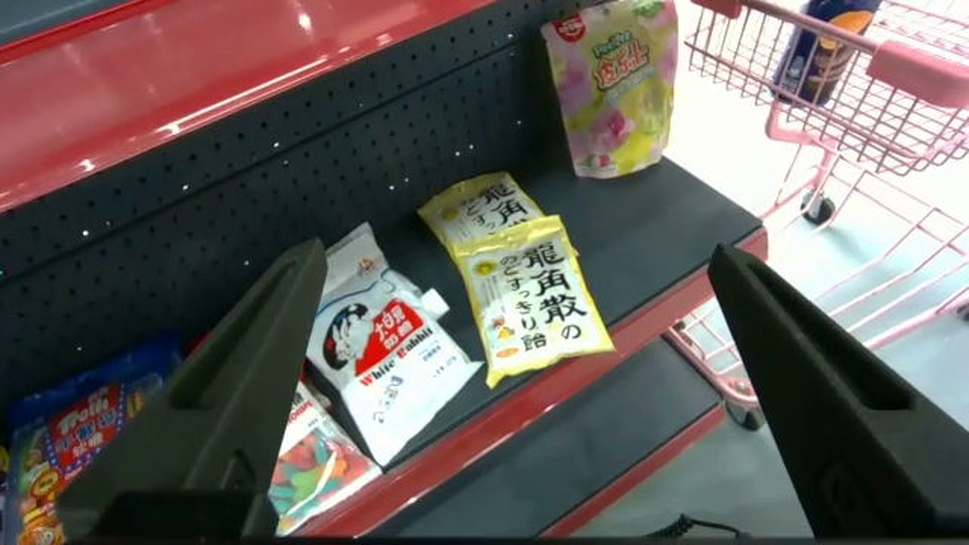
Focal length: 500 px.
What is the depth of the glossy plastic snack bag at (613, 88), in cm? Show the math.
Real span ≈ 15.2 cm
Endpoints: (560, 101), (675, 74)
Span in pixels = √((675 − 560)² + (101 − 74)²) = 118 px
Distance = focal length × real span ÷ span in pixels = 500 × 15.2 ÷ 118 = 64.4 cm
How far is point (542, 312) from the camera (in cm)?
52.9
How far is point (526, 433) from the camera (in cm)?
87.4
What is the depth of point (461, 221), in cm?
63.2
